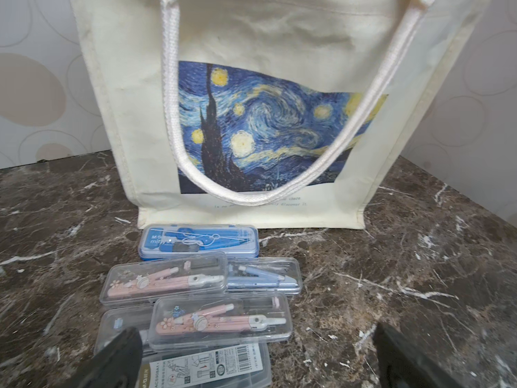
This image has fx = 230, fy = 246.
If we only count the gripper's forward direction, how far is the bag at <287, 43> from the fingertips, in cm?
17.4
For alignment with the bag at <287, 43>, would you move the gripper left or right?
right
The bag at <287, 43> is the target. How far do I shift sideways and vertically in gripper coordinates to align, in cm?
right by 2.6, up by 11.5
